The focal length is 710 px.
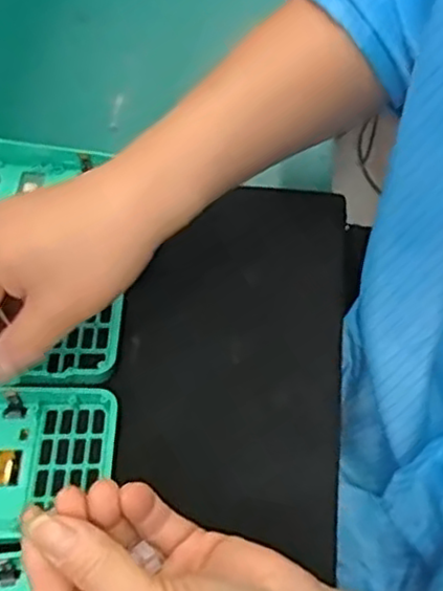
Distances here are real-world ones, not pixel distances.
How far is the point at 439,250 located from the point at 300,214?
160 mm

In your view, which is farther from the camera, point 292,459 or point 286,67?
point 292,459

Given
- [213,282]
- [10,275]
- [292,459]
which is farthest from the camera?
[213,282]

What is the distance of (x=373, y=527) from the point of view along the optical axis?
0.408m

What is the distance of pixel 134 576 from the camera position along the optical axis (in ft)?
0.926

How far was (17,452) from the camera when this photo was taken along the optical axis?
39.0cm

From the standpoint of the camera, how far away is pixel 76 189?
1.105ft

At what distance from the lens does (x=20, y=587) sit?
1.177 ft

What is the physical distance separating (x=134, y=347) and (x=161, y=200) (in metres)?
0.110

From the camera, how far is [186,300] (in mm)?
432

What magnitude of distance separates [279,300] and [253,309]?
0.017m

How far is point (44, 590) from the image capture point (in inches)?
11.76

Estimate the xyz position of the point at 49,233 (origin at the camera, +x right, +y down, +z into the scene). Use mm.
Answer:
(-76, -29, 327)

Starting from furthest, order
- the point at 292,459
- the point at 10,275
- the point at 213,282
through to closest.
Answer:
the point at 213,282
the point at 292,459
the point at 10,275

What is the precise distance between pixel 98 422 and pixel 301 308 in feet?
0.442

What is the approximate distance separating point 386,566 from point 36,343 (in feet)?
0.731

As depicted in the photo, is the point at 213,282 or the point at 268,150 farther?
the point at 213,282

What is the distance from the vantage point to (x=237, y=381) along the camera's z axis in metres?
0.416

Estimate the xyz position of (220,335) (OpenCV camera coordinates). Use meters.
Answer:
(0.001, 0.023, 0.428)

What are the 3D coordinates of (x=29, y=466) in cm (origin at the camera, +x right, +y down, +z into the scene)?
(-9.7, 8.7, 38.5)

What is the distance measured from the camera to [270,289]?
442 millimetres

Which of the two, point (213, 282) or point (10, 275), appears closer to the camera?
point (10, 275)

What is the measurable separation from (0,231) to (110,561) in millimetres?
147
